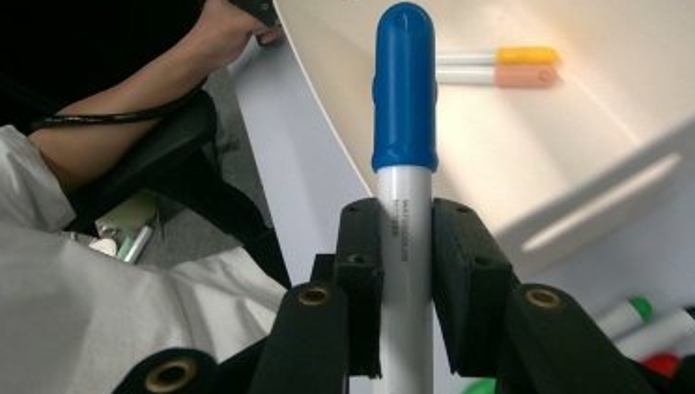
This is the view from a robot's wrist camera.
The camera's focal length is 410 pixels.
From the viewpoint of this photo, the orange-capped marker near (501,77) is 33.1 centimetres away.
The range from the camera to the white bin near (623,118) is 28.4 centimetres.
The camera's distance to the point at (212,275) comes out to 51.6 centimetres.
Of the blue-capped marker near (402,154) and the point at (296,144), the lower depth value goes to the blue-capped marker near (402,154).
